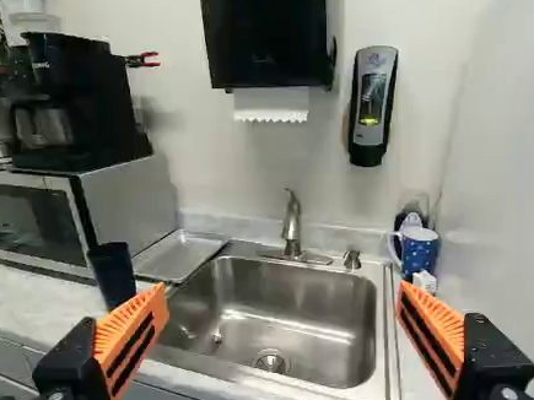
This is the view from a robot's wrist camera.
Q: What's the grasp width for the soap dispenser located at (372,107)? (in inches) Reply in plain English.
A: The width of the soap dispenser located at (372,107) is 4.1 in.
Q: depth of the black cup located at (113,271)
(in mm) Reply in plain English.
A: The z-distance from the camera to the black cup located at (113,271) is 648 mm.
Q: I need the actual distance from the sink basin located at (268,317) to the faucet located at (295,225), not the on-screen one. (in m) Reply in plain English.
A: As the crow flies, the sink basin located at (268,317) to the faucet located at (295,225) is 0.320 m.
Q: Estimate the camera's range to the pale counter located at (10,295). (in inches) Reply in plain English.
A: Along the camera's viewing axis, the pale counter located at (10,295) is 30.8 in out.
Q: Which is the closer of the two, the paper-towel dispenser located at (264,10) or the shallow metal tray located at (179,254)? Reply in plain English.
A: Between the paper-towel dispenser located at (264,10) and the shallow metal tray located at (179,254), the one that comes first in depth is the paper-towel dispenser.
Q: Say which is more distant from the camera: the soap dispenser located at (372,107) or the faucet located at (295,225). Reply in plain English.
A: When the soap dispenser located at (372,107) and the faucet located at (295,225) are compared by camera distance, the farther is the faucet.
